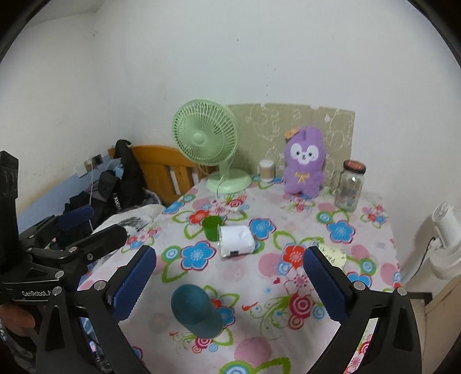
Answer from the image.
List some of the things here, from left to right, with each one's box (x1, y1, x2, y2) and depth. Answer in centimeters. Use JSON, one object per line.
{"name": "black bag", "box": [114, 140, 147, 209], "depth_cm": 94.0}
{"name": "wooden chair", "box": [131, 145, 216, 207], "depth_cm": 91.5}
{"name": "teal cup", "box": [171, 284, 224, 339], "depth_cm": 18.5}
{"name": "green electric fan", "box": [172, 100, 252, 195], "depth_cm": 46.2}
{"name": "green cup", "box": [201, 215, 223, 242], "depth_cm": 43.9}
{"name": "white paper roll", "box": [218, 225, 256, 258], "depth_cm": 34.6}
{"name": "white cylindrical container", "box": [259, 159, 275, 182], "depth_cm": 61.2}
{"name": "purple plush toy", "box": [283, 127, 326, 198], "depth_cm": 49.4}
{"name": "pale yellow sticky note", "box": [318, 244, 347, 269], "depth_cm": 26.5}
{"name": "glass jar", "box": [331, 160, 366, 212], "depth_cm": 41.6}

